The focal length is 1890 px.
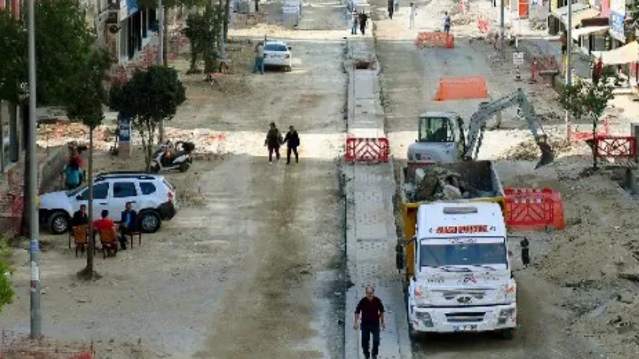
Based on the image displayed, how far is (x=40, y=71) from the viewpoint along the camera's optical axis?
1729 inches

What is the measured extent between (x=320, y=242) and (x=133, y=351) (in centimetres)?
1230

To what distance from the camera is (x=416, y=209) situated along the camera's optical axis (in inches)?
1427

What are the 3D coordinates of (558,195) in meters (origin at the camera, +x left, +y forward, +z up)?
(-5.94, 46.99, -0.39)

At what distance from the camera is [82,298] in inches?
1506

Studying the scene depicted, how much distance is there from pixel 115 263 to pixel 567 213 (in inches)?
485

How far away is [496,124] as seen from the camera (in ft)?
215

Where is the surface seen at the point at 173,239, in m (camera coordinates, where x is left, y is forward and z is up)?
(3.49, 45.23, -1.43)

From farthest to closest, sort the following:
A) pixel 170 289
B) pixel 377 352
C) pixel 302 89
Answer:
1. pixel 302 89
2. pixel 170 289
3. pixel 377 352

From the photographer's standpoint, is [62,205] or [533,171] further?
[533,171]

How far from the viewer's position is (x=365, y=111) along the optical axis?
230 ft

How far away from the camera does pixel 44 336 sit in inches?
1365

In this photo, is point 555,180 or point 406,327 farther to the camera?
point 555,180

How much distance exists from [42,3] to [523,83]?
37.5m

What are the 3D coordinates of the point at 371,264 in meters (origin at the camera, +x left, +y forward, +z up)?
(-1.16, 41.83, -1.88)

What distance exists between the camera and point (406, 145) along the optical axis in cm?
6143

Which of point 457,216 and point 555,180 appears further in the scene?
point 555,180

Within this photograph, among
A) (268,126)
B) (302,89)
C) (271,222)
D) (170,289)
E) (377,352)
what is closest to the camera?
(377,352)

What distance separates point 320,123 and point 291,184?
13.6m

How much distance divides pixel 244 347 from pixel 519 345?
4937 mm

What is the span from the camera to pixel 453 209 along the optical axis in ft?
114

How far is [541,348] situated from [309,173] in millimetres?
22954

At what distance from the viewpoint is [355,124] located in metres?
66.0
